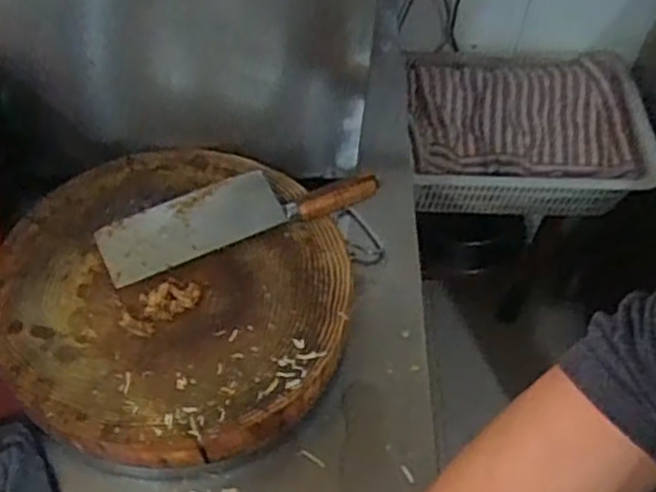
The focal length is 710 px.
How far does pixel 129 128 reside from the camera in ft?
2.868

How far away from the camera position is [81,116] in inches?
33.53

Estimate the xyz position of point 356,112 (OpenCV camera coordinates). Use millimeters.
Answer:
(31, -157, 877)

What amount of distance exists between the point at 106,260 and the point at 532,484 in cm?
49.3

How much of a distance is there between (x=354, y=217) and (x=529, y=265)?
77.1 centimetres

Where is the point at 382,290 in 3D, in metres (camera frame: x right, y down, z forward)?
(0.063, 0.053, 0.856)

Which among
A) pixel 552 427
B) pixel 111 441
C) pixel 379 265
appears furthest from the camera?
pixel 379 265

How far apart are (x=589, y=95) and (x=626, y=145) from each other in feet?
0.389

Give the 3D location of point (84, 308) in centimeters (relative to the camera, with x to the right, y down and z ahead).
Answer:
(-25.2, 6.4, 71.0)

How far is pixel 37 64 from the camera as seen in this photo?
795 mm

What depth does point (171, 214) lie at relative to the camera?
0.785 metres

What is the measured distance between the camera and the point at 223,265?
2.485 ft

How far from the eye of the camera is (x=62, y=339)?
68.3cm

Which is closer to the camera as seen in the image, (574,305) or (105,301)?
(105,301)

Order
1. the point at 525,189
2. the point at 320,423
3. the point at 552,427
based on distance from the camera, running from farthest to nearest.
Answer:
1. the point at 525,189
2. the point at 320,423
3. the point at 552,427

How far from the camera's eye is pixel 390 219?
915 mm

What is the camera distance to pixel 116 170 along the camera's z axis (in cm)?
82.6

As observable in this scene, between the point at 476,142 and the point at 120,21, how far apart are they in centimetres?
74.3

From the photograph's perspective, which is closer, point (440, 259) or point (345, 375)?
point (345, 375)

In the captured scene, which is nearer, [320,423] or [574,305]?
[320,423]

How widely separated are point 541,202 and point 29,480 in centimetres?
98.7

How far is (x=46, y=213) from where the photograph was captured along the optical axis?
2.536 ft

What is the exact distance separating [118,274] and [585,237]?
3.392 feet
